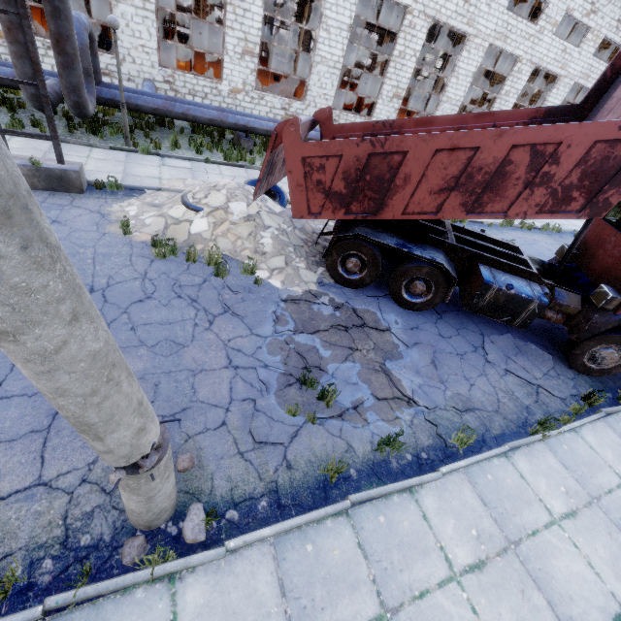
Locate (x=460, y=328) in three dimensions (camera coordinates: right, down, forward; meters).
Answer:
(3.64, 0.44, 7.55)

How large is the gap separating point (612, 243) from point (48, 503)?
35.1 ft

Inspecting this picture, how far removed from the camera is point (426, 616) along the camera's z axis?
10.8 ft

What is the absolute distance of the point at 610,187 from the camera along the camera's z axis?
4.99 metres

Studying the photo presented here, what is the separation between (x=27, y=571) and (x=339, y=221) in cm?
671

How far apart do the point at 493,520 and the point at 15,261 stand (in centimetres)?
563

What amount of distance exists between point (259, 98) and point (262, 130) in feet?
15.0

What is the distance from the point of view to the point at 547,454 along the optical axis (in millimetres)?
5316

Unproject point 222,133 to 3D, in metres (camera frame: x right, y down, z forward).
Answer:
(-4.07, -8.20, 14.38)

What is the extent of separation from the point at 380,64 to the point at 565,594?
41.7 metres

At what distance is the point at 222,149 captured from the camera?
1285 cm

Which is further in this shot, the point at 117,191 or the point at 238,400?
the point at 117,191

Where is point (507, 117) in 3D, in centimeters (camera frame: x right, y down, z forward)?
(454, -443, 714)

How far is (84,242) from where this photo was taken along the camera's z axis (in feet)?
21.4

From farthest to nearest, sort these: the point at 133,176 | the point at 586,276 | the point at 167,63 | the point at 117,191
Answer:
the point at 167,63, the point at 133,176, the point at 117,191, the point at 586,276

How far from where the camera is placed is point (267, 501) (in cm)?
374

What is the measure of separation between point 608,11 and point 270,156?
1121 inches

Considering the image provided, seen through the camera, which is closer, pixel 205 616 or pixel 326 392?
pixel 205 616

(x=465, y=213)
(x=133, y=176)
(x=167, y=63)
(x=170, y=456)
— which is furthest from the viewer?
(x=167, y=63)

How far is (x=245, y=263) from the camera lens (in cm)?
675

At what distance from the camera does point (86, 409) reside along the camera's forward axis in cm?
174

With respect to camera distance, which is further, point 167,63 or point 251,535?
point 167,63

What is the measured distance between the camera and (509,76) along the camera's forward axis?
20312 mm
